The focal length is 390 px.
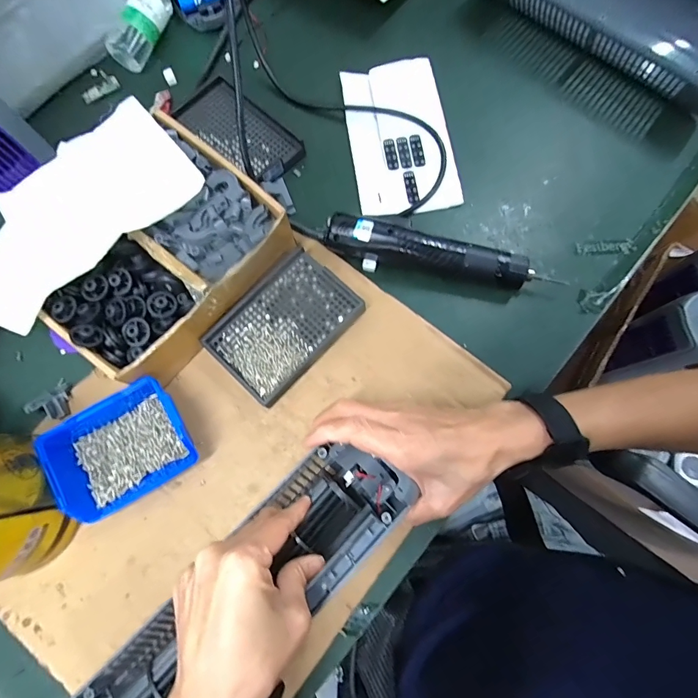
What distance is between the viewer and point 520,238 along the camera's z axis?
0.415m

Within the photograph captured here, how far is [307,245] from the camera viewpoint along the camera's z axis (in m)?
0.405

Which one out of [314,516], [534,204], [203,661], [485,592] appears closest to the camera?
[203,661]

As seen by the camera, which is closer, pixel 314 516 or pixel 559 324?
pixel 314 516

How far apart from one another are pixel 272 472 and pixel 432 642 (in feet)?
0.709

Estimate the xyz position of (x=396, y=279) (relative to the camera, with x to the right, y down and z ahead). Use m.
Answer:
(0.049, -0.073, 0.411)

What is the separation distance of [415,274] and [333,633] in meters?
0.334

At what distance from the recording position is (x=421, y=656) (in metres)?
0.363

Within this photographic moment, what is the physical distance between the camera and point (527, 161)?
1.437ft

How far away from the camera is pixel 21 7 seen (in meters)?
0.402

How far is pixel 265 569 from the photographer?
234 millimetres

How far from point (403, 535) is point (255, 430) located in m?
0.163

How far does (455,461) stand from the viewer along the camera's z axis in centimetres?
28.2

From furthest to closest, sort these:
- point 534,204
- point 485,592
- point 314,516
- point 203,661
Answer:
point 534,204 → point 485,592 → point 314,516 → point 203,661

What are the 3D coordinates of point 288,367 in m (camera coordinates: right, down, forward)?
(-0.056, 0.017, 0.367)

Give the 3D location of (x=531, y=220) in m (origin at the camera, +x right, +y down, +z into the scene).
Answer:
(0.193, -0.136, 0.418)

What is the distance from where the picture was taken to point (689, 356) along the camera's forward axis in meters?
0.508

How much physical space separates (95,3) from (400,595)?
72.9 cm

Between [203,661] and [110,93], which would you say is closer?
[203,661]

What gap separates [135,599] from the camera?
33.4 cm

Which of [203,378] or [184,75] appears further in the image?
[184,75]

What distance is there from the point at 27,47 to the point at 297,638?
611 mm

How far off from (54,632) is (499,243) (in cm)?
54.2
